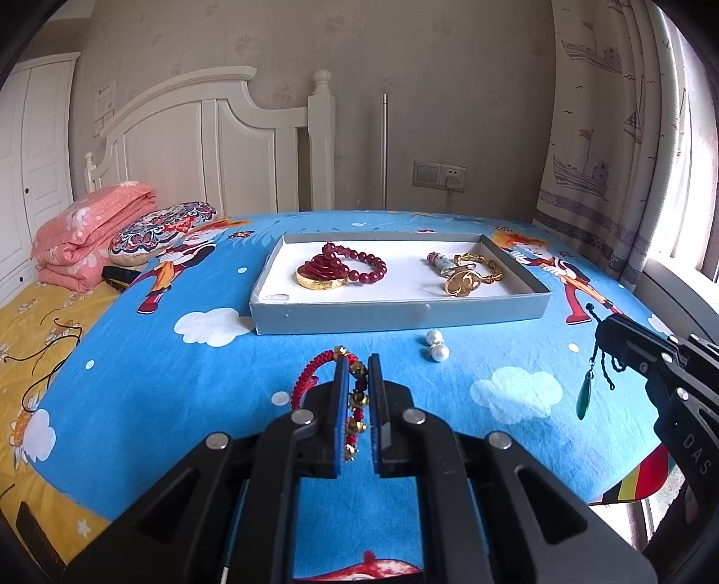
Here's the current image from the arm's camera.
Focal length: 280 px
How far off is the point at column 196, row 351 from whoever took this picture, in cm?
~20.7 centimeters
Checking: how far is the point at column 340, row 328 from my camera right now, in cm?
~23.1 centimeters
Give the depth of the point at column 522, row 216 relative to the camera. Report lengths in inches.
~32.9 inches
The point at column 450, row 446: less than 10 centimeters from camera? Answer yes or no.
Yes
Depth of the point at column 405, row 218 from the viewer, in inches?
~21.0 inches
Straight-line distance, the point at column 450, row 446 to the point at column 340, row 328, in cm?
~17.2 centimeters
